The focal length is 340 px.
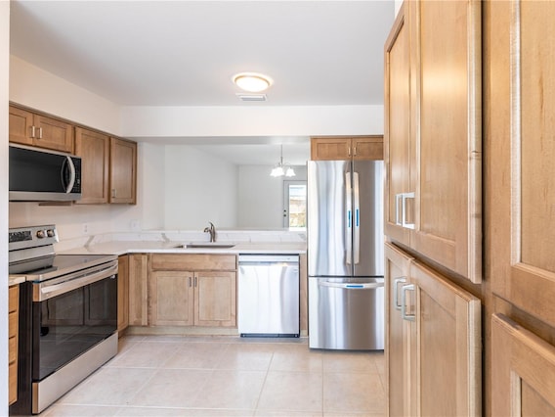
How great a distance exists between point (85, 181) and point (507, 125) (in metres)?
3.26

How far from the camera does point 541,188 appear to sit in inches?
17.3

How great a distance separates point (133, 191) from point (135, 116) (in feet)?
2.71

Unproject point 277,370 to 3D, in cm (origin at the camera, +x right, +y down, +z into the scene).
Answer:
(0, 128, 268)

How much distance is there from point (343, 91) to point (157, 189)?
2.59 metres

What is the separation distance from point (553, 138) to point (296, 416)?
7.09ft

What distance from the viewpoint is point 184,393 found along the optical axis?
2352 mm

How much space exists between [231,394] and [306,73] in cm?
240

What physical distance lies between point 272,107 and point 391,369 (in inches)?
107

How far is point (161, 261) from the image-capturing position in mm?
3340

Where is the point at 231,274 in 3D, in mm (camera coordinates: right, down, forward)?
(-456, 647, 3315)

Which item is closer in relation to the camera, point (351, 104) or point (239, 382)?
point (239, 382)

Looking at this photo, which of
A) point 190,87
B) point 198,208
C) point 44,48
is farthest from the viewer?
point 198,208

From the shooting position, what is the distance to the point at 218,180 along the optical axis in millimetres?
6907

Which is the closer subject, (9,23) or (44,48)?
(9,23)

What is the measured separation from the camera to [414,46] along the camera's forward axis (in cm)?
92

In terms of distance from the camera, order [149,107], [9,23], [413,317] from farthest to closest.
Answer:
1. [149,107]
2. [9,23]
3. [413,317]

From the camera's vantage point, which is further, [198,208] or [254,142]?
[198,208]

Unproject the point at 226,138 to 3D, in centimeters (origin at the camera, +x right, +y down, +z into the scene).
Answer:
(-54, -74, 357)

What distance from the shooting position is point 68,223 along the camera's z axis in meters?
3.18

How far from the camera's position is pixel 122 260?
323 centimetres

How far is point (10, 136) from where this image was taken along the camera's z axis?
2.27 m

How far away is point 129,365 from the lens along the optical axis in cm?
275
